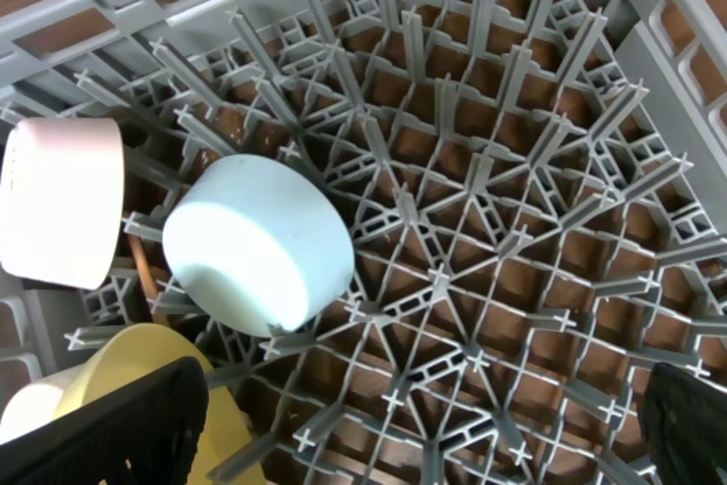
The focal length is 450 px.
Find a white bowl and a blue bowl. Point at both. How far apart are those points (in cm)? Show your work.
White bowl: at (62, 198), depth ≈ 26.0 cm
Blue bowl: at (261, 253), depth ≈ 24.0 cm
Difference in the image plane ≈ 13.0 cm
Depth difference = 26.0 - 24.0 = 2.0 cm
Straight-line distance = √(difference in the image plane² + depth difference²) = √(13.0² + 2.0²) = 13.2 cm
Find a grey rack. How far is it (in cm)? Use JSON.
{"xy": [533, 198], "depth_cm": 34.0}
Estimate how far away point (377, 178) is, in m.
0.347
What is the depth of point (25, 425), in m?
0.236
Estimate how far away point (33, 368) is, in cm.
28.3
